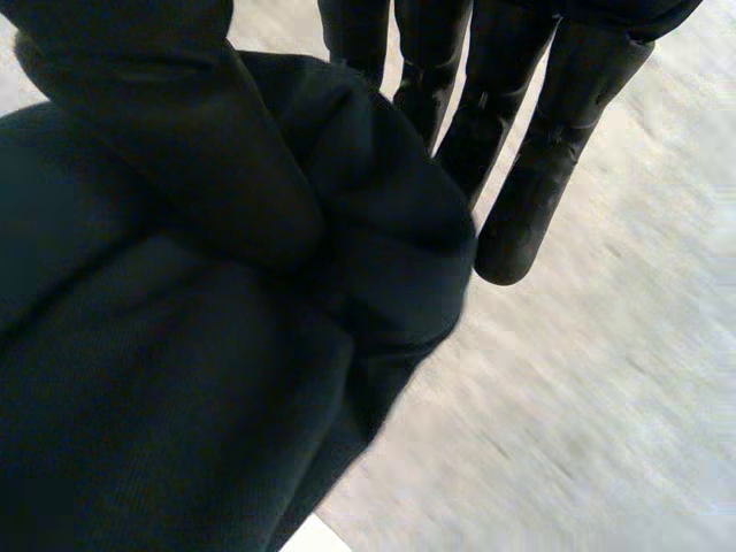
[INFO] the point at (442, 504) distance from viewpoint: 52.2 cm
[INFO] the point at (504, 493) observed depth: 51.5 cm
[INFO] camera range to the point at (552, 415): 51.0 cm
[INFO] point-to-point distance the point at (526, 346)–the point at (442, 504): 20.7 cm
